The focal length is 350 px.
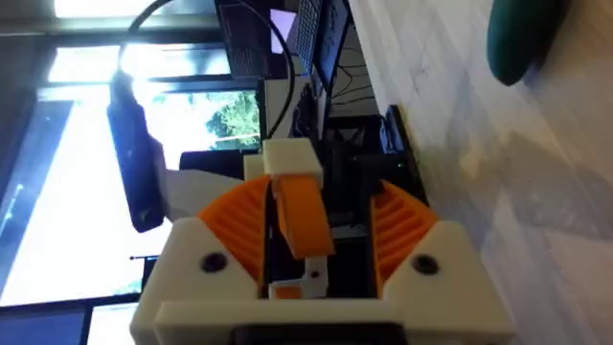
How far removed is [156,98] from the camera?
3.081 meters

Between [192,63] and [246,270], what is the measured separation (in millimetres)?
3359

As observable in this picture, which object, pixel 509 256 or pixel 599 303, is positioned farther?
pixel 509 256

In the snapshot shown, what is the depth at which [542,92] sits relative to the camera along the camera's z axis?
0.222m

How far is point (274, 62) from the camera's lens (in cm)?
209.0

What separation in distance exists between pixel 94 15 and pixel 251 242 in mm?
3584

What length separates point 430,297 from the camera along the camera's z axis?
106 mm

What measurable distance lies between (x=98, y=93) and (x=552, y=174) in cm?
330.3

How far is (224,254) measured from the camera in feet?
0.394

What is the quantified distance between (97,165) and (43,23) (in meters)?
1.353

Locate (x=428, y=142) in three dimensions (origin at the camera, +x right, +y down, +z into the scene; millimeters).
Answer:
(132, -28, 393)

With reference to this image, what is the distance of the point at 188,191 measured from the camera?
31.8 centimetres

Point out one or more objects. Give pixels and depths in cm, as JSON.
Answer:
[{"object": "dark green vegetable", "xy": [523, 38], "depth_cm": 20.8}, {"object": "wedge", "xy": [302, 216], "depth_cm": 14.1}]

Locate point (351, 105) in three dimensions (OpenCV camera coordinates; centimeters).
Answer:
(29.2, -43.5, 248.2)

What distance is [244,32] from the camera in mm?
1884

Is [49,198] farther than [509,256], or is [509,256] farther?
[49,198]

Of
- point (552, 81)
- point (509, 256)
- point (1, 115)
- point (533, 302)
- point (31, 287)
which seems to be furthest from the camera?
point (1, 115)

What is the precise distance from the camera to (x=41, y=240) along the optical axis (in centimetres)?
223.2
